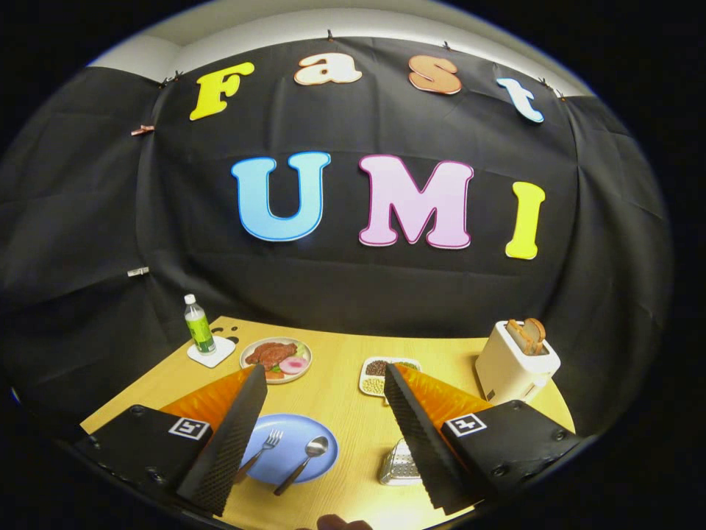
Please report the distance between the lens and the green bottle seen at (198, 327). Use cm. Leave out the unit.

55.1

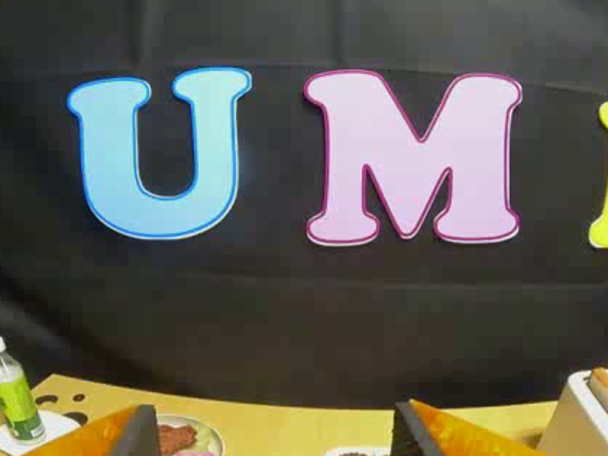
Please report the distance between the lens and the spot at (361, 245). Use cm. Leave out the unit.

78.7

